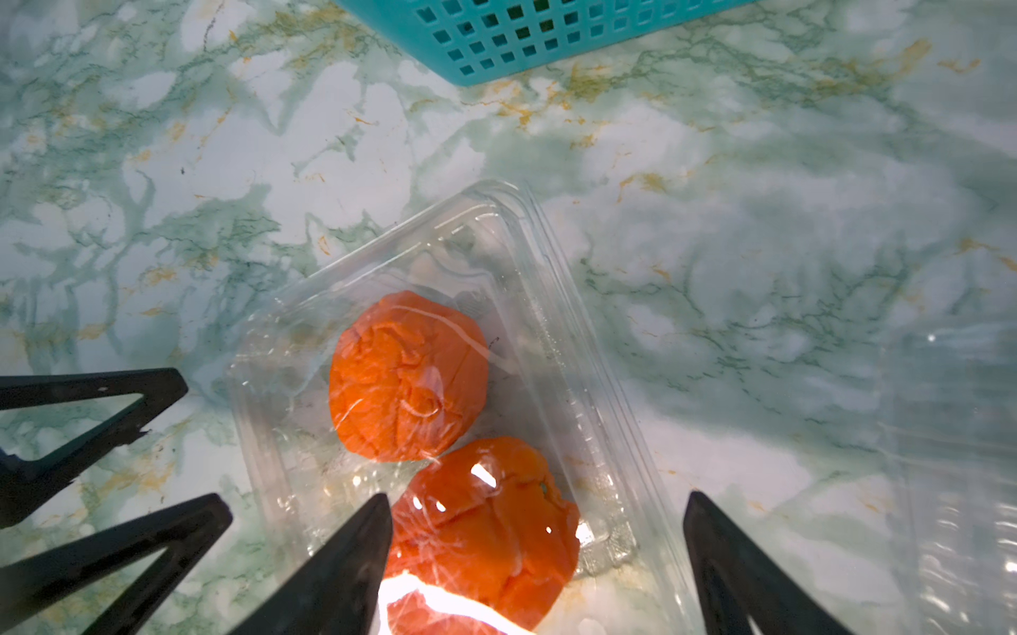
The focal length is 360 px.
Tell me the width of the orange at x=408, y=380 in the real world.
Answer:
67 mm.
